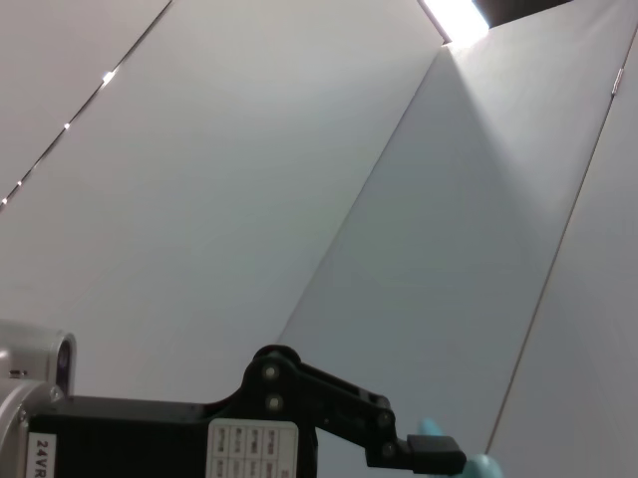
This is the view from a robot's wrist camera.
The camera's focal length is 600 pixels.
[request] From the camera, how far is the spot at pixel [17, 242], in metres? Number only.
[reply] 0.681
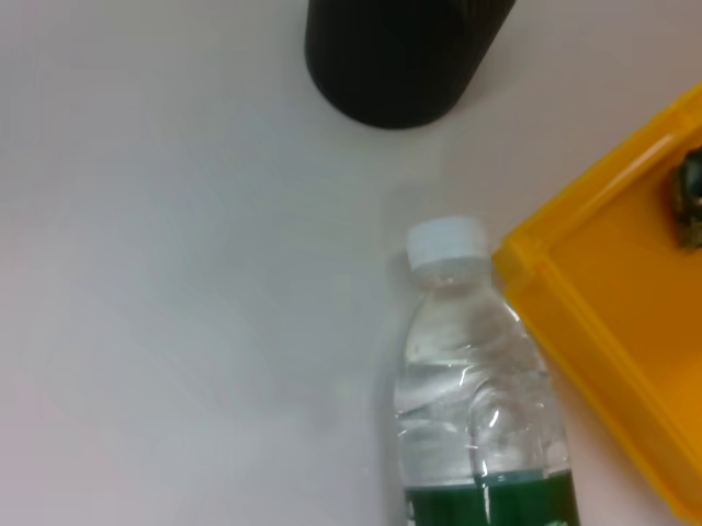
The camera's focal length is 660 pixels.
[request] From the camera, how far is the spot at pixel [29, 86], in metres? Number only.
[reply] 0.280
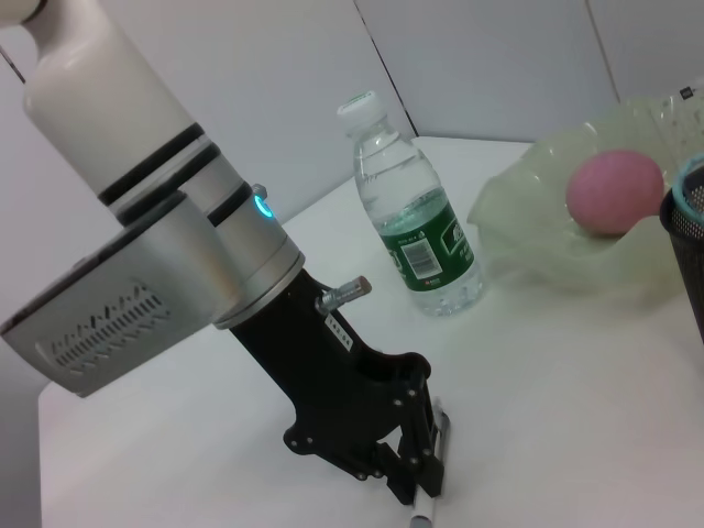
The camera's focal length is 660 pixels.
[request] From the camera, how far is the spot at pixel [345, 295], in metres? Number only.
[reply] 0.331
